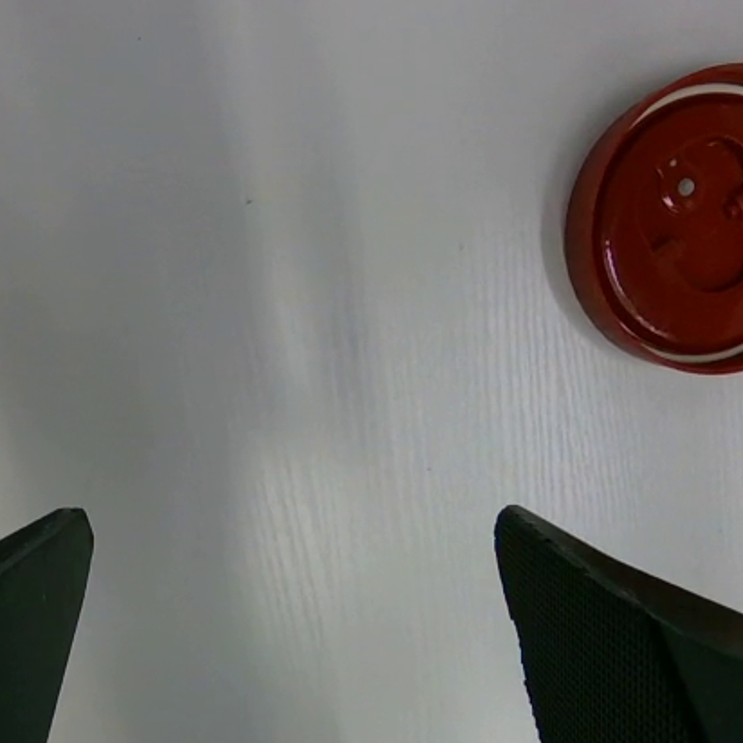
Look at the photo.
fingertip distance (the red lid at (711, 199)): 24.6 cm
